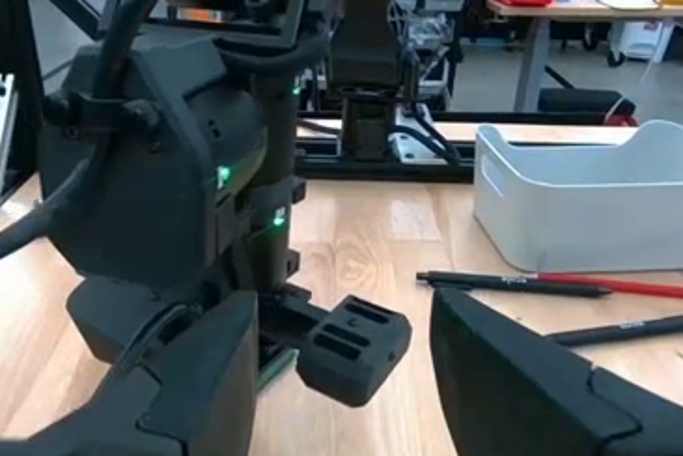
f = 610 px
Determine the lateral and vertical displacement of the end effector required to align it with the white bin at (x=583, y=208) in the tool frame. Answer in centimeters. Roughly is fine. 21 centimeters to the right, 10 centimeters down
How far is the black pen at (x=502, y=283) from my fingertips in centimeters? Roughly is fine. 38 centimeters
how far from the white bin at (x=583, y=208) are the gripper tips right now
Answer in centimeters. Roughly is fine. 40 centimeters
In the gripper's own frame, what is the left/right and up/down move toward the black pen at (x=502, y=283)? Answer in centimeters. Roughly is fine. 15 centimeters to the right, 16 centimeters down
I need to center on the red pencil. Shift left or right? Right
